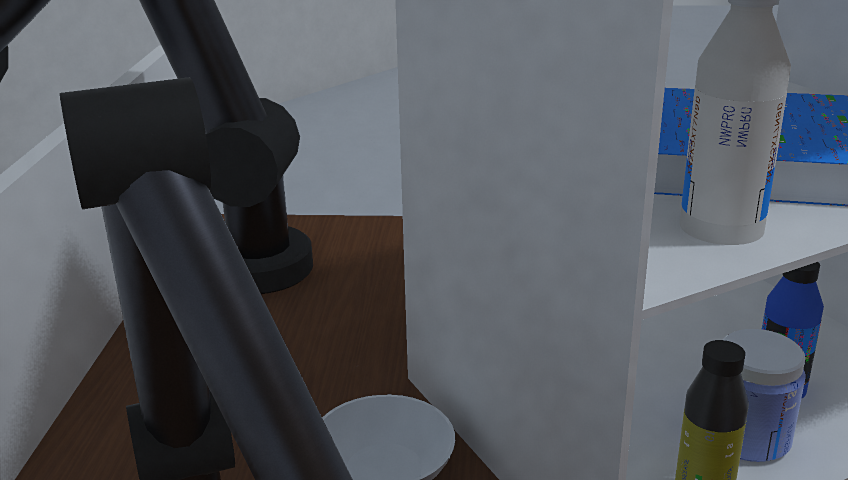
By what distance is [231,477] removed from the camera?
0.803 m

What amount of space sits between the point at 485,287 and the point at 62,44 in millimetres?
2701

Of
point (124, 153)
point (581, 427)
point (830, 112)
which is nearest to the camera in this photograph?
point (124, 153)

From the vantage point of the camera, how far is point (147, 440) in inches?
25.25

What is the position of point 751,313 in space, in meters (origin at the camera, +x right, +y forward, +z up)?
(0.357, 1.014, -0.080)

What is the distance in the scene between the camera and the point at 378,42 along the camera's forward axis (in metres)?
4.083

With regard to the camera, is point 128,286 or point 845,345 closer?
point 128,286

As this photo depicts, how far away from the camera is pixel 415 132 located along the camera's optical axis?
0.785m

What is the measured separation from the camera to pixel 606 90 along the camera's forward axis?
0.543 metres

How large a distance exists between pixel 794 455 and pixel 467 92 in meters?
0.428

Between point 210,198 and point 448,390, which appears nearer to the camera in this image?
point 210,198

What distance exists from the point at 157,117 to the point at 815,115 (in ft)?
1.842

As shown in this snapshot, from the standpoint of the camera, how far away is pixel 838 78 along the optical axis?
92.5 centimetres

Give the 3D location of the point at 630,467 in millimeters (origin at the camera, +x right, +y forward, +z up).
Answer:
(176, 794, -194)

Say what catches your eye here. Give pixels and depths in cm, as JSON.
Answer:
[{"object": "bottle", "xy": [735, 127], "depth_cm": 61.1}, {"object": "jar", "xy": [770, 392], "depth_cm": 75.9}]

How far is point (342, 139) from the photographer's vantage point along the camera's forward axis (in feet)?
11.113

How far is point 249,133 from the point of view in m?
1.003

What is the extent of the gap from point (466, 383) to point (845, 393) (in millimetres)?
371
